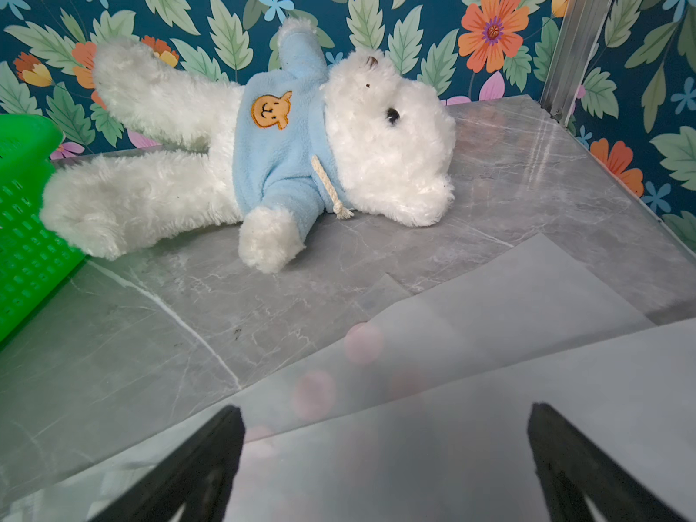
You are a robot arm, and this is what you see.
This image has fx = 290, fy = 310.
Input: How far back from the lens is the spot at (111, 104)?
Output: That's 26.0 centimeters.
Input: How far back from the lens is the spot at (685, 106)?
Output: That's 25.1 centimeters.
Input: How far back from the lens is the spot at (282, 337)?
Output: That's 21.6 centimeters.
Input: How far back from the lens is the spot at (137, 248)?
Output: That's 24.2 centimeters.
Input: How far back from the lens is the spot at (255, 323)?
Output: That's 22.7 centimeters.
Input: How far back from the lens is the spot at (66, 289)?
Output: That's 28.3 centimeters.
